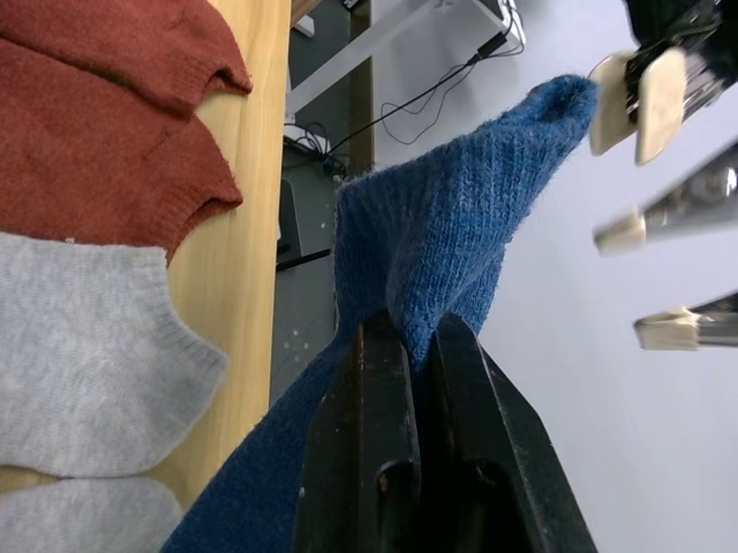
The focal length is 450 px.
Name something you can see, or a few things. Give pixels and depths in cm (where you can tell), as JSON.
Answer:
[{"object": "clip", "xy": [634, 105]}, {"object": "blue sock", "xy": [450, 229], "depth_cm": 7.4}]

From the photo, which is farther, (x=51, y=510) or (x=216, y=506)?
(x=51, y=510)

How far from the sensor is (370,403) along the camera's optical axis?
0.210 ft

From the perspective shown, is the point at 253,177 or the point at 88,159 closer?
the point at 88,159

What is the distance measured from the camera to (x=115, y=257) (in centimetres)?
18.7

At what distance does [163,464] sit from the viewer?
0.19 m

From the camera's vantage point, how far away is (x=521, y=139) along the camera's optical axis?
2.80 inches

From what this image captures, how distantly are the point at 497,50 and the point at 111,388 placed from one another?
1.11 m

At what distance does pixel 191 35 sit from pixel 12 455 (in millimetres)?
227

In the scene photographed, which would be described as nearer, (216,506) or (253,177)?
(216,506)

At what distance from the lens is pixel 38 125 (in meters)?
0.18

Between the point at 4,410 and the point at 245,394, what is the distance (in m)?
0.10

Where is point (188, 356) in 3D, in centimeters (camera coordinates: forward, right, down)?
(20.2, -8.2, 3.7)

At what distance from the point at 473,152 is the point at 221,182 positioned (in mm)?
198

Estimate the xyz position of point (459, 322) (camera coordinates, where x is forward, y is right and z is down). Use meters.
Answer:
(0.080, 0.016, 0.008)

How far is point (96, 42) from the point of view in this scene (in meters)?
0.21

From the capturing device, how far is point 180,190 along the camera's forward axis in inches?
8.65

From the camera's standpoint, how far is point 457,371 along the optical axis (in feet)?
0.22
